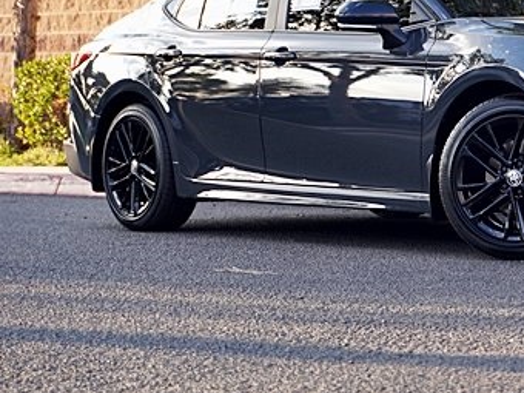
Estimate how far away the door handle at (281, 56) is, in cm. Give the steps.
Opposite edges: (264, 60), (294, 52)
Actual span ≈ 14.3 cm
Span in pixels = √((294 - 264)² + (60 - 52)²) = 31 px
Focal length ≈ 1830 px
Depth = focal length · actual span / span in pixels = 1830 · 14.3 / 31 = 844.2 cm
